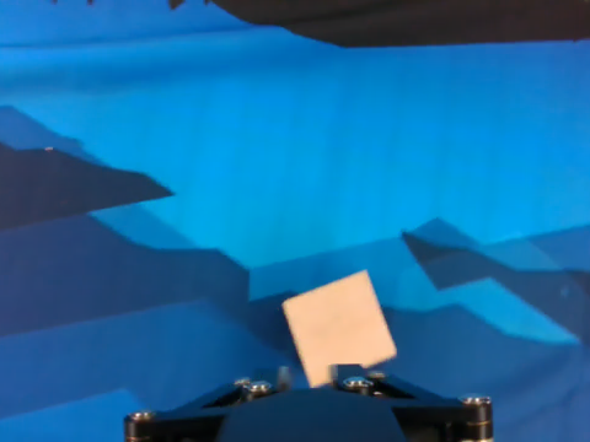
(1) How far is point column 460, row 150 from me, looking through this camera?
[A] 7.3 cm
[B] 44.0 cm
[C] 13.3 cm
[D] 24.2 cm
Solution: B
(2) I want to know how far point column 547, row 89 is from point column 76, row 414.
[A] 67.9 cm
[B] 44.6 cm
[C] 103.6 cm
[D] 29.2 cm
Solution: B
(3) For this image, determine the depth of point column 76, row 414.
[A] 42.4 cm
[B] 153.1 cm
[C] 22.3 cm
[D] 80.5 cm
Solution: A
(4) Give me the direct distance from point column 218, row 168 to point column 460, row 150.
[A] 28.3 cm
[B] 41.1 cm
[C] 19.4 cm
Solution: C
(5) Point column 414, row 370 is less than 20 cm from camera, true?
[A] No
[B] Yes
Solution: A
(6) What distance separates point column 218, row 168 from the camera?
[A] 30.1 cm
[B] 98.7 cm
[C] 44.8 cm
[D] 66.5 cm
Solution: C
